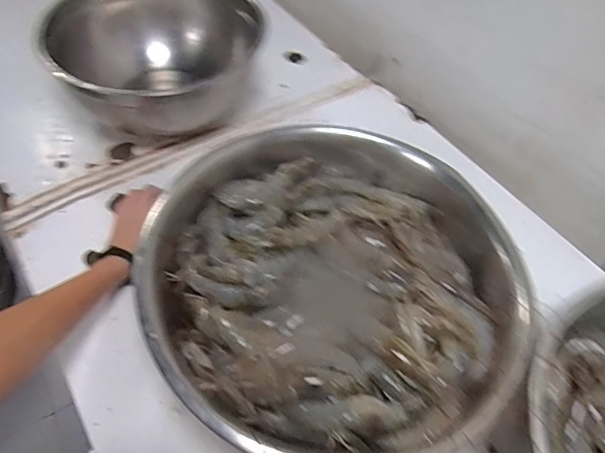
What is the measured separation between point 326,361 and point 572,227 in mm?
518

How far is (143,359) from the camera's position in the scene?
0.511 meters

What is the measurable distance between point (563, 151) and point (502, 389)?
1.559ft

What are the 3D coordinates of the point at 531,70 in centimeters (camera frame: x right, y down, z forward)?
(35.0, -24.3, 75.2)

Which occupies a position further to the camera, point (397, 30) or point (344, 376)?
point (397, 30)

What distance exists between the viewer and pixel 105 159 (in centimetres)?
71.0

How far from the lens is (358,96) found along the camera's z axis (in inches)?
32.99

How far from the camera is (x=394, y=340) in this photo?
0.415 m

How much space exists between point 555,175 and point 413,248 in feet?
1.244

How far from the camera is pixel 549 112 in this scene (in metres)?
0.744

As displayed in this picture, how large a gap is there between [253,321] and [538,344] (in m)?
0.247

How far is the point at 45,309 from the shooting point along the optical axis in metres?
0.440

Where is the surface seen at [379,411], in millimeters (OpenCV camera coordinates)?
(59, 147, 381)

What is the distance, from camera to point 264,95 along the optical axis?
2.761 ft

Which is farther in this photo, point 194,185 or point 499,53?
point 499,53

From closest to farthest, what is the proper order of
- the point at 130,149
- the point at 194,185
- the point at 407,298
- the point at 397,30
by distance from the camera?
the point at 407,298 < the point at 194,185 < the point at 130,149 < the point at 397,30

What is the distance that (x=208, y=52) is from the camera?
2.638 feet

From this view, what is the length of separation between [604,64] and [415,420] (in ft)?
1.830

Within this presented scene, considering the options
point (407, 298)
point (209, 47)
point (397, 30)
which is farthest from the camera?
point (397, 30)

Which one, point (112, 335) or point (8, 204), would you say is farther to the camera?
point (8, 204)

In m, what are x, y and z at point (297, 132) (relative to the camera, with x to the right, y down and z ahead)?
(-0.007, -0.113, 0.561)

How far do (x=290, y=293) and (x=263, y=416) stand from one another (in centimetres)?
11.3

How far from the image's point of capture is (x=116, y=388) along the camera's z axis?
0.499 meters
